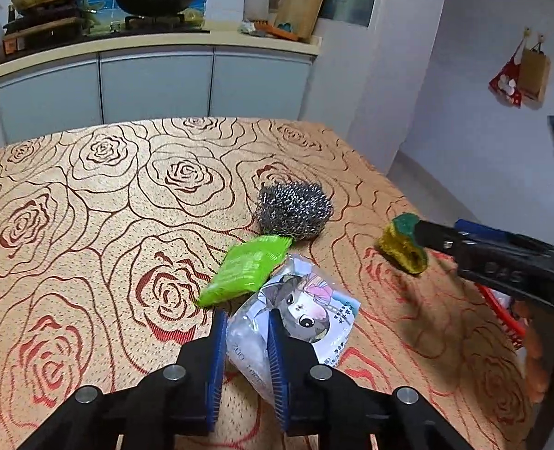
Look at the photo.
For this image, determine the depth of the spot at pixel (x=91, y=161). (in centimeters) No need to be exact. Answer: roughly 27 cm
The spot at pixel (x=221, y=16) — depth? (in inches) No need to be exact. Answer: roughly 44 in
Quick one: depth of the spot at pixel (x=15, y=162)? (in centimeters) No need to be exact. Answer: roughly 25 cm
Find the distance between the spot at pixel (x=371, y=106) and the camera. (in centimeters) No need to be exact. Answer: roughly 86 cm
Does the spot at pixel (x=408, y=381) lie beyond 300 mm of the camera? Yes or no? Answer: no
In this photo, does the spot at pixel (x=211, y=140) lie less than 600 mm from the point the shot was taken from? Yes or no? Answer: yes
